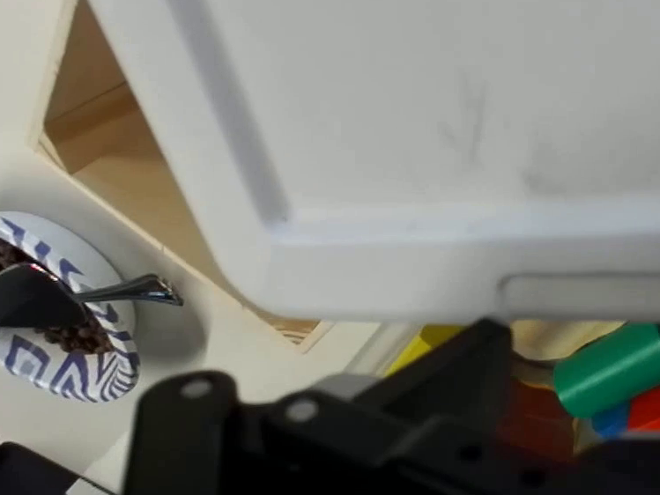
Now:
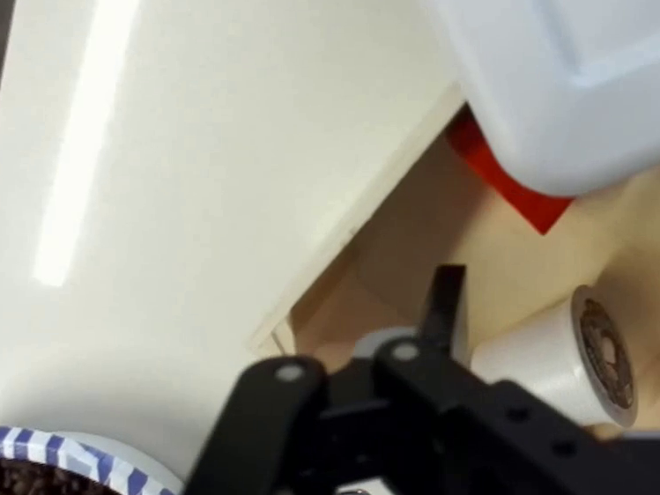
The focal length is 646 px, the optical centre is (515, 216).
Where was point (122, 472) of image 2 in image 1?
[30, 242]
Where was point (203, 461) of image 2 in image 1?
on the gripper
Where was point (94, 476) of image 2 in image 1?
[13, 242]
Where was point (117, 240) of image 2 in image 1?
[9, 64]
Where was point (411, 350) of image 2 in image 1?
on the gripper
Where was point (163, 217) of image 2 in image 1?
[32, 46]
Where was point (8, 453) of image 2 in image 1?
out of view
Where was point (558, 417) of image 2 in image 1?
on the gripper
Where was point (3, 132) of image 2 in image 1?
out of view
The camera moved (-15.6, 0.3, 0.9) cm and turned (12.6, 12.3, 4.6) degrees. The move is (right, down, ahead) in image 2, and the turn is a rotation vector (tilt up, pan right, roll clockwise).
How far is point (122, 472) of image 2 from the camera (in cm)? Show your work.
Match in image 1: (30, 242)
Lens distortion: small
With the camera's turn undone = (30, 242) rotated by (-12.6, -12.3, -4.6) degrees = (-255, 469)
Parallax in x = -255 - 122 = -377 px
Pixels from centre = -255 - 515 = -770 px
Depth = (focal length * move right - pixels from centre * move ahead) / parallax = (646 * (-15.6) - (-770) * 0.9) / (-377) = (-10077.6 - (-693)) / (-377) = -9384.6 / (-377) = 24.9 cm
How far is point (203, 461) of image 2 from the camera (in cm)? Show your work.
Match in image 1: it moves with the camera, so can't triangulate
Depth by eye: about 8.8 cm
